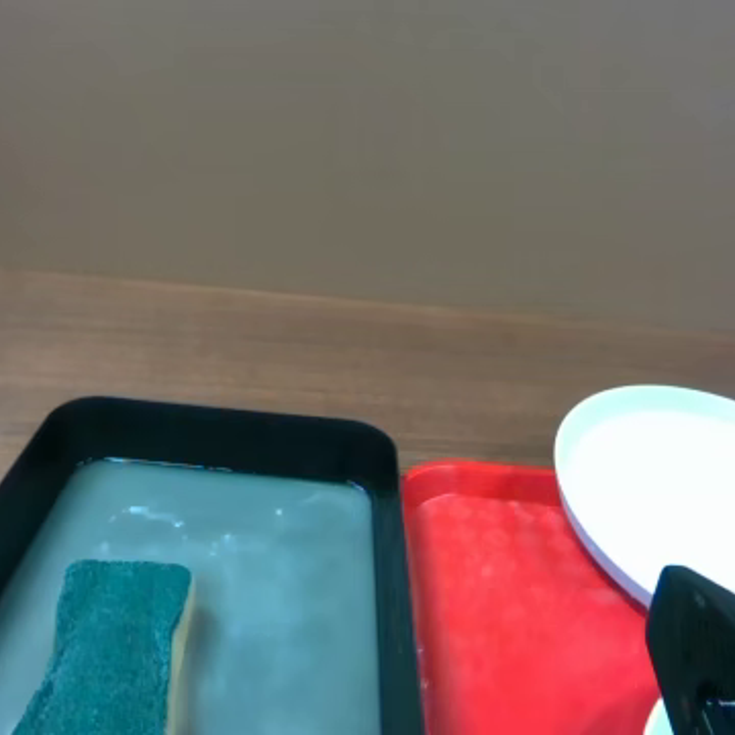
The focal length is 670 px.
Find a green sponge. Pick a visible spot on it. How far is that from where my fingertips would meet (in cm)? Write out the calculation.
Where the fingertips would meet: pixel (312, 603), depth: about 9.5 cm
Green sponge: pixel (107, 691), depth: about 23.4 cm
Ahead = object depth - fingertip depth = 23.4 - 9.5 = 13.9 cm
Right of the fingertips: about -7.4 cm
Down from the fingertips: about 8.1 cm
Distance = sqrt(ahead^2 + right^2 + down^2) = sqrt(13.9^2 + (-7.4)^2 + 8.1^2) = 17.7 cm
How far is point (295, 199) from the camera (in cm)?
58.2
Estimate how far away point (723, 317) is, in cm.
61.6
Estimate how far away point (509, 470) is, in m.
0.390
